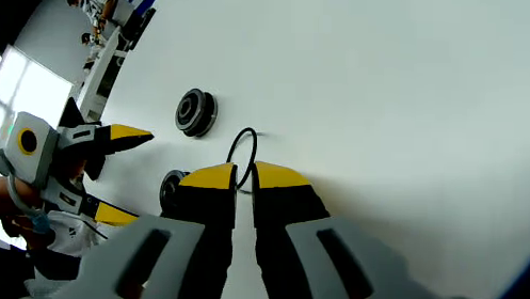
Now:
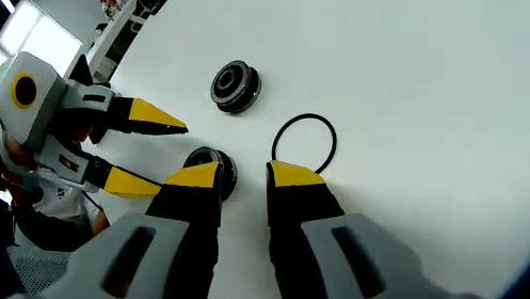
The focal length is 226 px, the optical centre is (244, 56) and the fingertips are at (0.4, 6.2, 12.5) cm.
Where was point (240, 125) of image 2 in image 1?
[203, 146]
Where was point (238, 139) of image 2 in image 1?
[201, 159]
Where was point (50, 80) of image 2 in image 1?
[45, 131]
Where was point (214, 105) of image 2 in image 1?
[180, 131]
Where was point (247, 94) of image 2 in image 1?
[205, 118]
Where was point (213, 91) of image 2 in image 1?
[177, 119]
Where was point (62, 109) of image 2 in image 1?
[59, 150]
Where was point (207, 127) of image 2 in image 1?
[175, 152]
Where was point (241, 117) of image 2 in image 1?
[203, 139]
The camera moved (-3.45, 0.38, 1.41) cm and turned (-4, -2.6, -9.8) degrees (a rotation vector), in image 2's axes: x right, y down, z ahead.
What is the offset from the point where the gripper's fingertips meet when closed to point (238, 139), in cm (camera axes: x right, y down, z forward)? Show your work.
Match in image 1: (201, 159)
Lens distortion: too large to triangulate
Depth: about 16.4 cm
Right of the camera: about -0.5 cm
Down from the camera: about 6.3 cm
Offset = (right, down, depth) - fingertips = (-0.5, 6.3, 16.4) - (0.4, 6.2, 12.5) = (-0.9, 0.1, 3.9) cm
Between the fingers? no
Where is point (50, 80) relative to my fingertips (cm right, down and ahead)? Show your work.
Match in image 1: (45, 131)
Lens distortion: too large to triangulate
Depth: about 13.9 cm
Right of the camera: about -16.5 cm
Down from the camera: about 2.0 cm
Offset = (right, down, depth) - fingertips = (-16.5, 2.0, 13.9) - (0.4, 6.2, 12.5) = (-16.9, -4.2, 1.4) cm
Between the fingers? no
